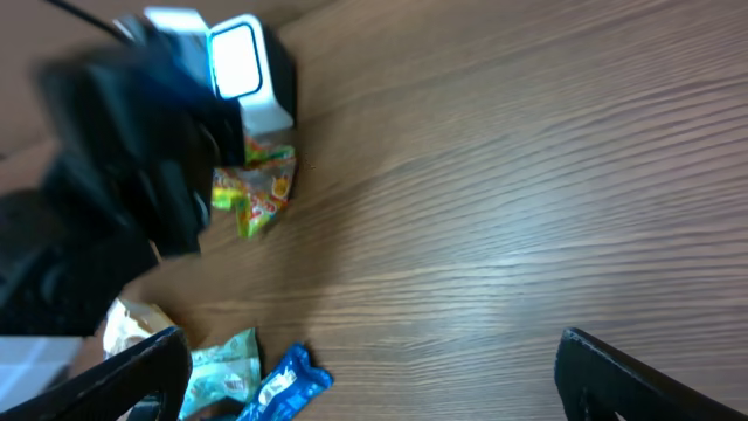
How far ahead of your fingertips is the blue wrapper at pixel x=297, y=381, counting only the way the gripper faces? Around 22.0 centimeters forward.
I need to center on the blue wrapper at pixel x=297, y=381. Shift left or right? Left, that's it.
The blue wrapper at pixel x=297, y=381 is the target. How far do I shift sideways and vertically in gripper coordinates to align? It's 8.0 centimeters left and 26.7 centimeters down in the gripper's frame.
